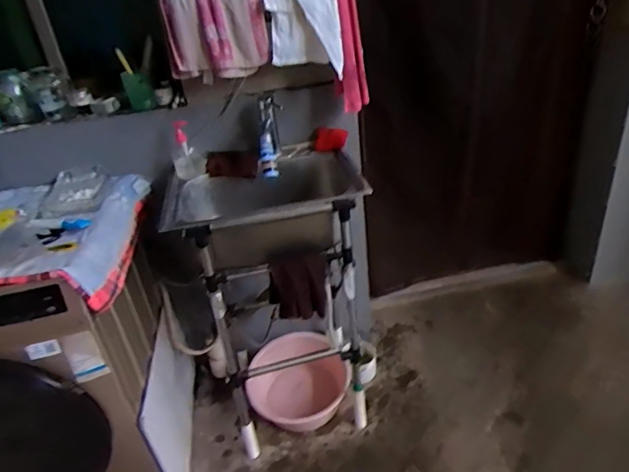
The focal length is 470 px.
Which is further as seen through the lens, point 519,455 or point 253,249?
point 519,455

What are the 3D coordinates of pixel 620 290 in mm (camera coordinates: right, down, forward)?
(1407, 253, 2166)

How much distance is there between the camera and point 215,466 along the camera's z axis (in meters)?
1.644

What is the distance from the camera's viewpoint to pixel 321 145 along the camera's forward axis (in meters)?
1.600

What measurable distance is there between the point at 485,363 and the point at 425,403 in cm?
32.4

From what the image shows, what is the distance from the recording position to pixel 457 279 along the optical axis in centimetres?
230.0

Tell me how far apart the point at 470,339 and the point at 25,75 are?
6.235 feet

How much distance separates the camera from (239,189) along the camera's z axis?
150.3cm

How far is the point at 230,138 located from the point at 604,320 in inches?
67.85

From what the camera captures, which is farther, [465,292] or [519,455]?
[465,292]

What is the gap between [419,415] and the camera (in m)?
1.675

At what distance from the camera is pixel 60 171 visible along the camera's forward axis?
5.018ft

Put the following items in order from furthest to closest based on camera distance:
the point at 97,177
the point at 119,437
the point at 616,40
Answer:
the point at 616,40, the point at 97,177, the point at 119,437

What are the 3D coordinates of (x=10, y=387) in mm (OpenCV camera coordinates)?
(-730, 365, 1134)

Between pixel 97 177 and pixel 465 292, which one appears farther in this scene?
pixel 465 292

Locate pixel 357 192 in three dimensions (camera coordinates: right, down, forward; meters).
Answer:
(0.113, -0.114, 1.230)

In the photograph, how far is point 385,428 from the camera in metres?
1.654

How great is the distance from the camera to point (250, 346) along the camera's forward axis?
1878 millimetres

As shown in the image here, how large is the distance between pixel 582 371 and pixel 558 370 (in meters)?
0.088

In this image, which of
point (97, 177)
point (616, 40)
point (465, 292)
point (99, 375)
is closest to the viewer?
point (99, 375)

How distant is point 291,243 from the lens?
4.331 feet

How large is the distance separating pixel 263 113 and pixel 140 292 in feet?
2.114

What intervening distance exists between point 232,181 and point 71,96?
62.3 cm
